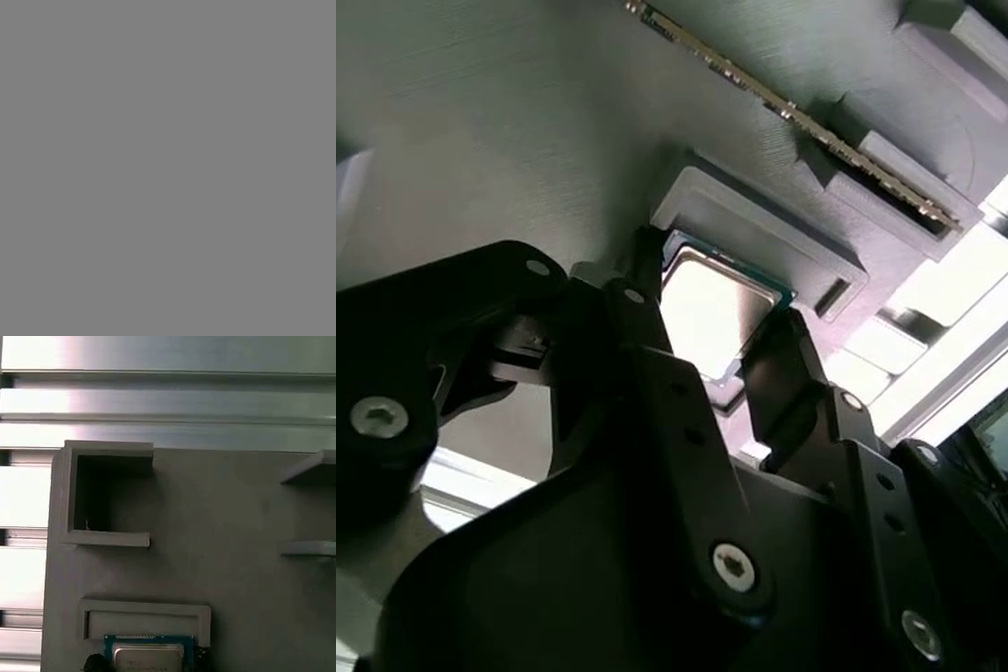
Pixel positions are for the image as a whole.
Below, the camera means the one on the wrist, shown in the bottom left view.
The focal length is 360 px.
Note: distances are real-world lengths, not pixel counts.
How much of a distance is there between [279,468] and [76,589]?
111 mm

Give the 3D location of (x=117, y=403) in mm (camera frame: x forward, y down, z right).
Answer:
(183, -50, -26)

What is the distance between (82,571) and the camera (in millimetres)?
165

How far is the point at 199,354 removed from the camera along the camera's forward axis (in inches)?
7.42

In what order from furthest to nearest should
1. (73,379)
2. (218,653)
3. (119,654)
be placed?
1. (73,379)
2. (218,653)
3. (119,654)

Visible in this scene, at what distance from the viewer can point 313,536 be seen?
0.174 metres

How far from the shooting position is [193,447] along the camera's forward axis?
18.3cm

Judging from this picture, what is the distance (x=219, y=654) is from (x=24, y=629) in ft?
0.308

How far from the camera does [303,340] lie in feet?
0.633

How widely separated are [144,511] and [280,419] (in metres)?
0.082

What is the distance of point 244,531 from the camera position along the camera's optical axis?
173 millimetres

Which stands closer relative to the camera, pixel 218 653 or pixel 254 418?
pixel 218 653

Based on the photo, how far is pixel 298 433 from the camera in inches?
7.38

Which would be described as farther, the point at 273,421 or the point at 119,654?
the point at 273,421

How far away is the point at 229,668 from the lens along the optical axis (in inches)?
6.47

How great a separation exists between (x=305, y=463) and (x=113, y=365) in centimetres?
10.4

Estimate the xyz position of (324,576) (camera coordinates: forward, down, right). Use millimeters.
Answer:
(173, 34, 72)
